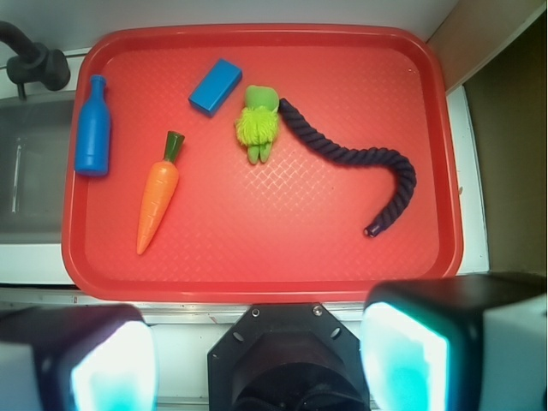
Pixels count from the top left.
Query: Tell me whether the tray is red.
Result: Yes, it is red.
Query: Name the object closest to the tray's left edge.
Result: It is a blue bottle.
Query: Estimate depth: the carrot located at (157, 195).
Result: Around 11.4 inches.
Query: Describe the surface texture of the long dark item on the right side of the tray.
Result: Twisted, like a rope
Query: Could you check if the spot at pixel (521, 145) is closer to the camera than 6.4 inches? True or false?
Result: False.
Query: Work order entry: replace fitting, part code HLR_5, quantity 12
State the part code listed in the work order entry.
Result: The part code is HLR_5.
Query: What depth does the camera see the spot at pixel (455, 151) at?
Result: Around 12.8 inches.
